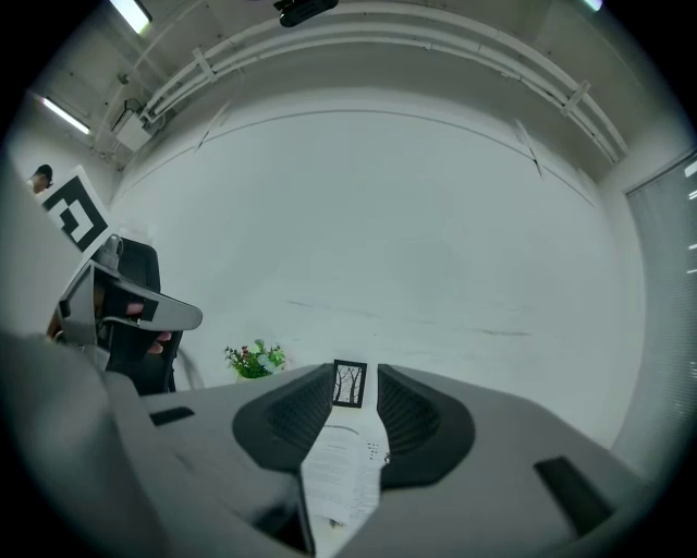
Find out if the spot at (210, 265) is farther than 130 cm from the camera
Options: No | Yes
No
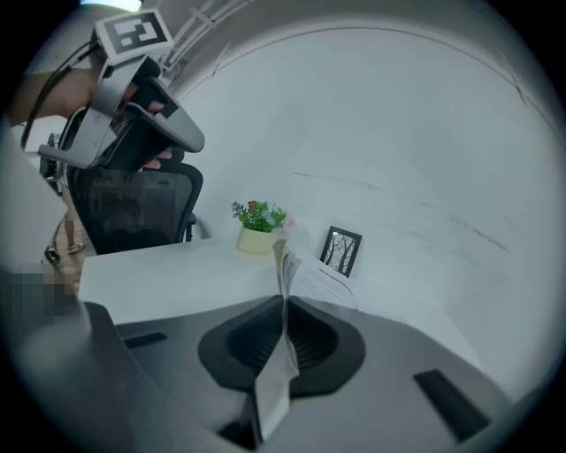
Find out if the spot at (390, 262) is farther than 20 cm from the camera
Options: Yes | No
Yes
